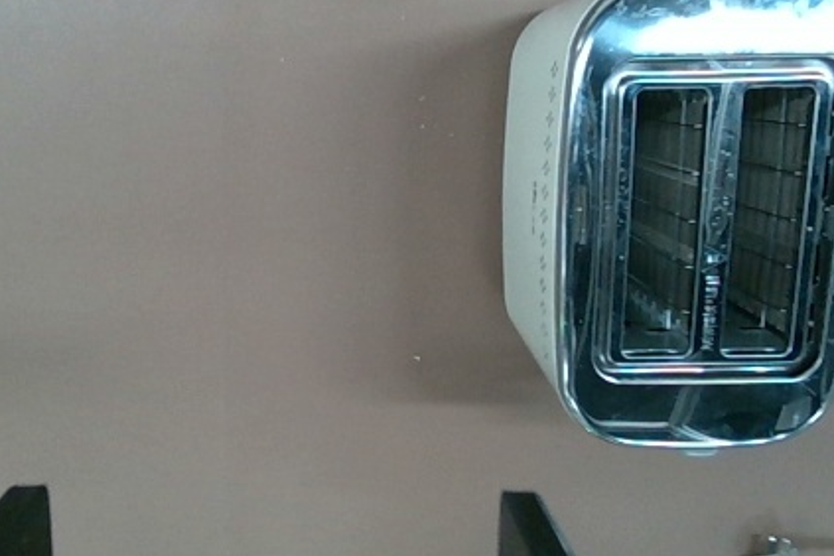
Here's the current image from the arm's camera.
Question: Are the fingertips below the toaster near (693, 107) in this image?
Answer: Yes.

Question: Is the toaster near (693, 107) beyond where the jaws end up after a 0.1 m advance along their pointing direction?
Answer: yes

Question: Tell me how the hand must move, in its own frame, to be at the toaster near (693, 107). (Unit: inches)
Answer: It's 7.7 in right, 3.8 in up and 9.2 in forward in the gripper's frame.

